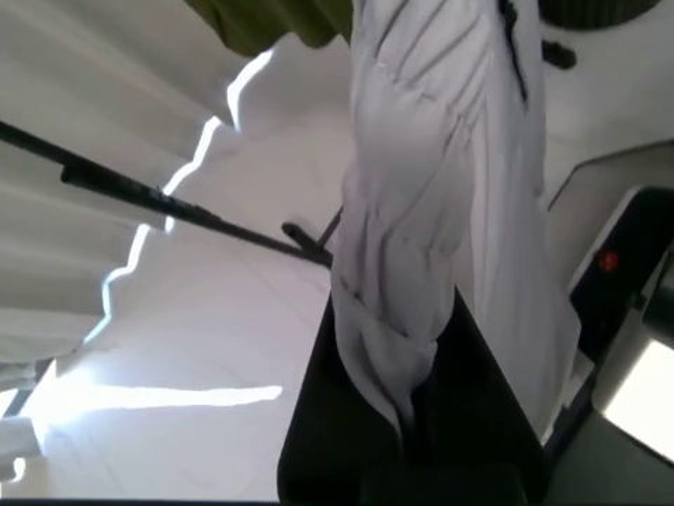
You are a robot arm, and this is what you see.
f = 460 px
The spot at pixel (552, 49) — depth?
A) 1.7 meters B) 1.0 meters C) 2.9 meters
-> B
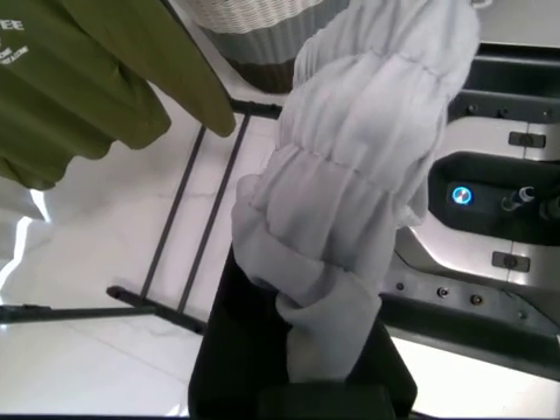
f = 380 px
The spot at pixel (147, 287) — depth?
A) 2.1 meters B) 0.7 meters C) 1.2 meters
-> C
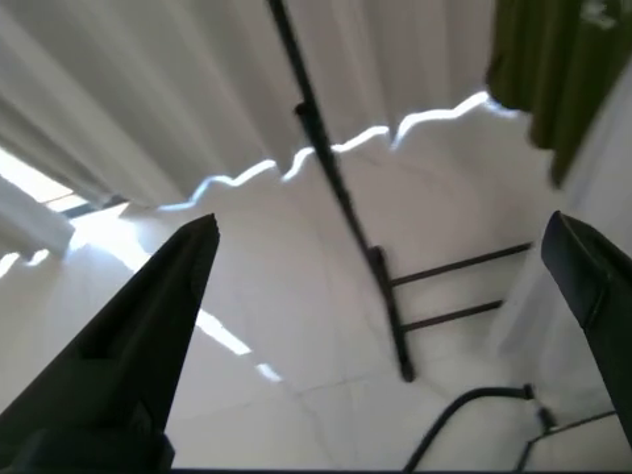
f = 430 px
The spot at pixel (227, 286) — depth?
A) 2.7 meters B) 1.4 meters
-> B
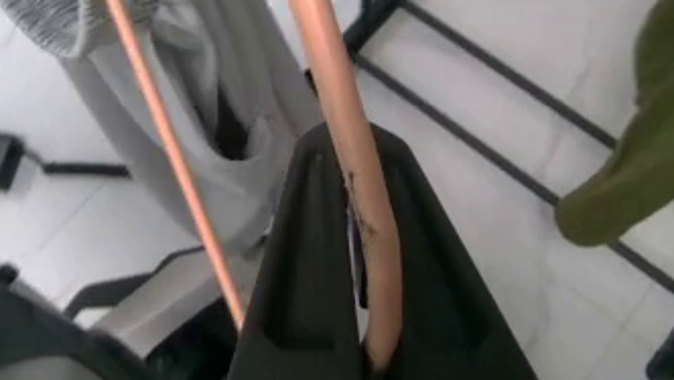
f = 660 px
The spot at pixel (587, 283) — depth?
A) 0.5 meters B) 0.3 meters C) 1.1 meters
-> C
